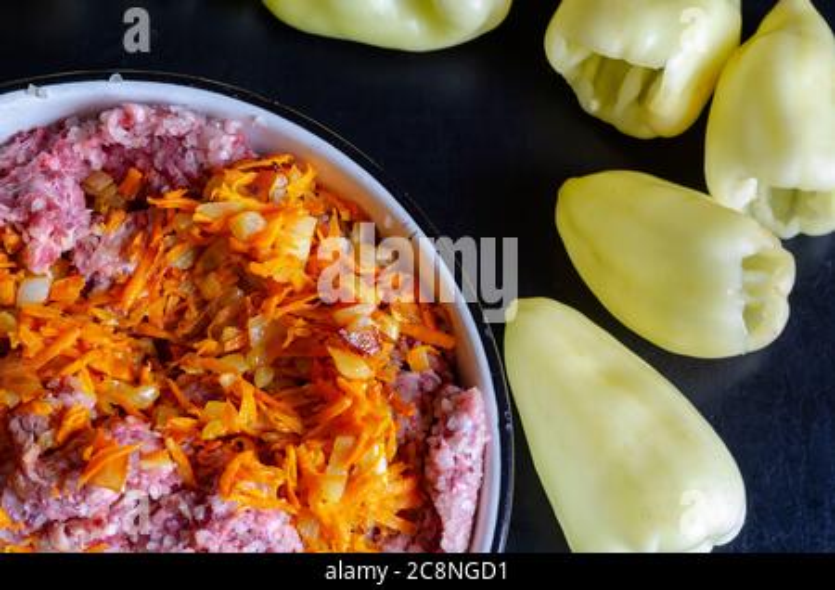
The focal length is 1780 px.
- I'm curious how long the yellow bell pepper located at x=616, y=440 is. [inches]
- I'd guess 4.3 inches.
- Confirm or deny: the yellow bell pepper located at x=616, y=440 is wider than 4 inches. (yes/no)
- no
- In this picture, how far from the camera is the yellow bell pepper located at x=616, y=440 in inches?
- Maybe 25.3 inches.
